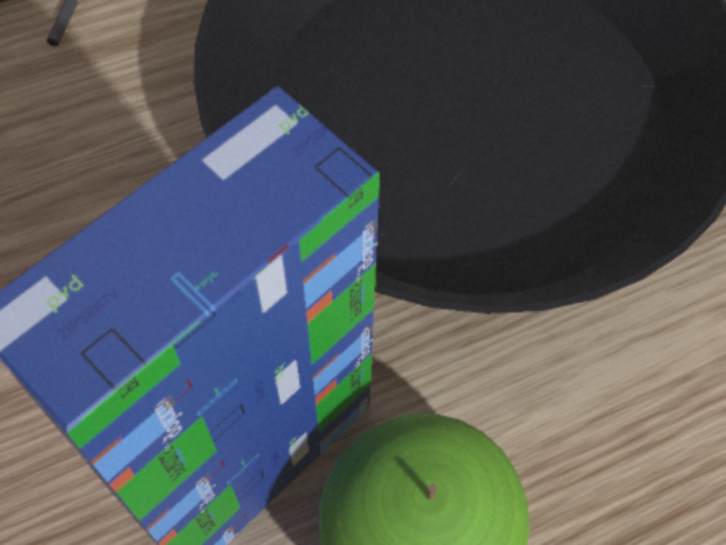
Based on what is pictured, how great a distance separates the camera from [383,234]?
42.1 centimetres

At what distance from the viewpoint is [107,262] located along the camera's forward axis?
225 millimetres

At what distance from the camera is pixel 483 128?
1.463 ft

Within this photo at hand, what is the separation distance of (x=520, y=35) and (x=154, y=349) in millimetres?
312

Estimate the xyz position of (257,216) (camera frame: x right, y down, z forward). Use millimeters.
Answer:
(-24, -13, 230)

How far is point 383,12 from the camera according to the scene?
0.476 m

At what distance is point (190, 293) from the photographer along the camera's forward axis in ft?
0.726

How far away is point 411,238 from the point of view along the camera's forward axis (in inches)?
16.54

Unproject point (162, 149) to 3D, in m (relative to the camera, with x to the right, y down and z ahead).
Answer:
(-0.089, -0.055, 0.444)

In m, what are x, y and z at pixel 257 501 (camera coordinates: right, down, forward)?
(-0.037, 0.081, 0.359)

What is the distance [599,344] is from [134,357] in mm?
239

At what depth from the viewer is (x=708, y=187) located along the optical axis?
39.8cm

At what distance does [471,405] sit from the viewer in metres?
0.391

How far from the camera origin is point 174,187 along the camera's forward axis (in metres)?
0.233
